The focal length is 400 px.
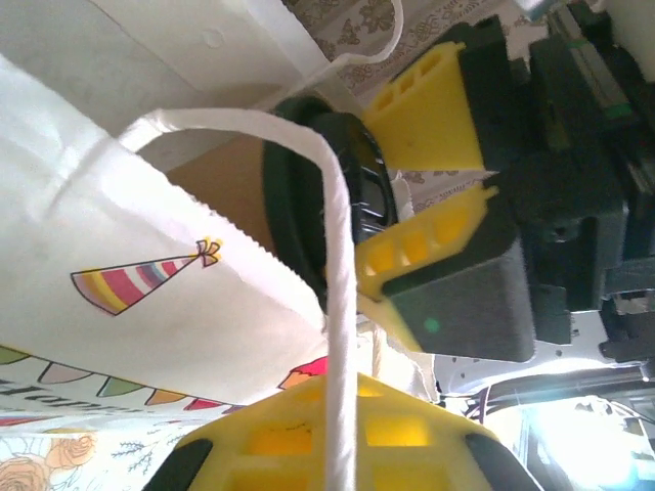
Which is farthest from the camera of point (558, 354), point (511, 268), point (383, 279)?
point (558, 354)

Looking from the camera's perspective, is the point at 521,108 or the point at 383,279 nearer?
the point at 383,279

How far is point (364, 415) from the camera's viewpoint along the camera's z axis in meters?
0.07

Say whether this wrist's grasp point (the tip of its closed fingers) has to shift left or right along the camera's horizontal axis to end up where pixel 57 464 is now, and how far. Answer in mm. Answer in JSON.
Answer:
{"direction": "left", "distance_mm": 188}

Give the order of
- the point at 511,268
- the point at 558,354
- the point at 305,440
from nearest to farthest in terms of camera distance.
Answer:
the point at 305,440 → the point at 511,268 → the point at 558,354

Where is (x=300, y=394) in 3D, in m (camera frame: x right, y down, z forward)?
(-0.006, 0.030, 0.080)

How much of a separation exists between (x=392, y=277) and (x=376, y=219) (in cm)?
4.1

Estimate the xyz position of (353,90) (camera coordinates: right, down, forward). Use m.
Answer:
(0.043, -0.297, 0.759)

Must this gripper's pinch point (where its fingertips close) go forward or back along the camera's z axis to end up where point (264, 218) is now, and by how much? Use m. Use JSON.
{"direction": "forward", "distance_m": 0.038}

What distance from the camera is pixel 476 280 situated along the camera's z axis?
0.10 metres

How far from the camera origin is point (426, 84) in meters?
0.16

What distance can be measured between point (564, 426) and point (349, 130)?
1134 millimetres

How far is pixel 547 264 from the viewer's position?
0.10 m

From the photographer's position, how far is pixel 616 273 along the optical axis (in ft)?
0.33

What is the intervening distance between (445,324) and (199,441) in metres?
0.07

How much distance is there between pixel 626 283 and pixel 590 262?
19mm

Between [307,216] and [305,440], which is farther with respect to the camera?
[307,216]

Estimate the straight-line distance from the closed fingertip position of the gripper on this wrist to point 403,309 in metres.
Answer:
0.03

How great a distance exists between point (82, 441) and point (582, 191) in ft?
1.13

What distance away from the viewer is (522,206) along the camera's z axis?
8.9cm

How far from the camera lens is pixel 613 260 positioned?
9.0cm

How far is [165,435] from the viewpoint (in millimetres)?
332

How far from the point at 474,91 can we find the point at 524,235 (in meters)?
0.09

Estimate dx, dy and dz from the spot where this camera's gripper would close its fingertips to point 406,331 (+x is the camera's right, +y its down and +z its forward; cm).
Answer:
(2.0, -0.9, 2.3)

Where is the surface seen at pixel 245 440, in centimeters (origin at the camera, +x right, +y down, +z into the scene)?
(-1.4, 3.2, 6.6)

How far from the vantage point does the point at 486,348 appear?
0.12m
